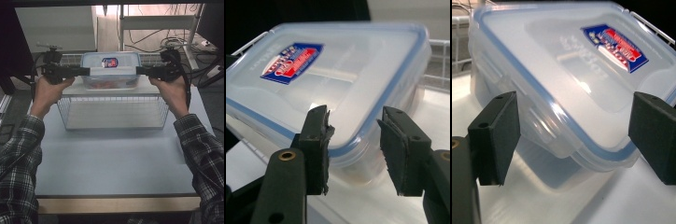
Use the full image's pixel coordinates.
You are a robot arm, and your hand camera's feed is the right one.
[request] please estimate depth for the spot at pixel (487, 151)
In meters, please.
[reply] Around 0.077 m.
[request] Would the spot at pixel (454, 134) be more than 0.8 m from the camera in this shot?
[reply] Nope.
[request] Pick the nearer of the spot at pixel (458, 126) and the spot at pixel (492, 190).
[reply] The spot at pixel (492, 190).
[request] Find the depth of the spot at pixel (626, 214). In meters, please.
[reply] Around 0.379 m.
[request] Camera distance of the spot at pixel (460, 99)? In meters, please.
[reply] Around 0.401 m.
